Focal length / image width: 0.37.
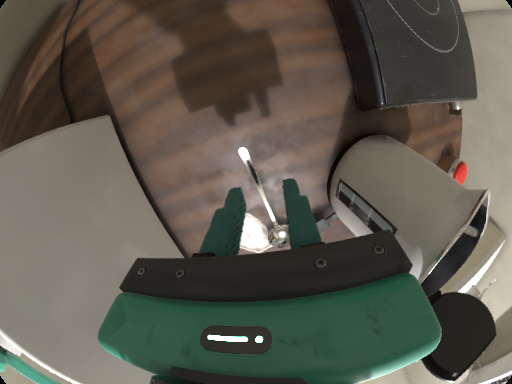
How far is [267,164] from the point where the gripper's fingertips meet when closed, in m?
0.111

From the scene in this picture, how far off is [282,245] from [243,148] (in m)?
0.173

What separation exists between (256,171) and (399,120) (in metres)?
0.249

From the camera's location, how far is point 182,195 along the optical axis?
0.269 metres

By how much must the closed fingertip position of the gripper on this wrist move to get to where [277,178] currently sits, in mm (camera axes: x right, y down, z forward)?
(24, -20, 114)

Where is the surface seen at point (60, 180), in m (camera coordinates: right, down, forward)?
(-0.179, -0.011, 0.107)

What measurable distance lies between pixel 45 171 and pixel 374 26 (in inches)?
13.76

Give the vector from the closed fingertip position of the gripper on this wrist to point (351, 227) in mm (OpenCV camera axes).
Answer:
(120, 45, 74)

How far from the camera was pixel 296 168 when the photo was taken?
26.1 cm

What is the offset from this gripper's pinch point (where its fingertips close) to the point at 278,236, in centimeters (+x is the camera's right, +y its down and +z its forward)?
(3.1, 7.3, 15.8)

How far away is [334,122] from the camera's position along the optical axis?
233 millimetres

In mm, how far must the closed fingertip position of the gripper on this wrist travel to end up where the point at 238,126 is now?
118

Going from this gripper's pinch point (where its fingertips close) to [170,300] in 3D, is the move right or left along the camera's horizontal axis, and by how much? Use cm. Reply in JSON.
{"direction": "left", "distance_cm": 3.5}

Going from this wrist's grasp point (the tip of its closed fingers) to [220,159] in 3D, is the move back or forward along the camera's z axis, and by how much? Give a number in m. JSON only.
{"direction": "forward", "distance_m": 0.096}

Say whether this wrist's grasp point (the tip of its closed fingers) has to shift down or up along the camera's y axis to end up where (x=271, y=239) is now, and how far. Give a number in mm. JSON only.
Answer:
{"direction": "down", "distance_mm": 77}

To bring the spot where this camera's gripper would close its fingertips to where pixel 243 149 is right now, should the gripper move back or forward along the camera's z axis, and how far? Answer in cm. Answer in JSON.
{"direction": "forward", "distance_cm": 8.9}

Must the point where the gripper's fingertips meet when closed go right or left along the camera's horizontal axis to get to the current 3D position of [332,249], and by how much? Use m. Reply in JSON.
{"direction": "right", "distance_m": 0.020}

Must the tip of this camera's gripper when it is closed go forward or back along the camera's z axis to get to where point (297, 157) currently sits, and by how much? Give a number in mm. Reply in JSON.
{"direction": "forward", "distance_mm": 101}

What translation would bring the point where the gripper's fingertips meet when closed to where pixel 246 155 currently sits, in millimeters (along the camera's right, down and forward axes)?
(-19, -49, 94)

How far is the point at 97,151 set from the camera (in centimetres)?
16.4
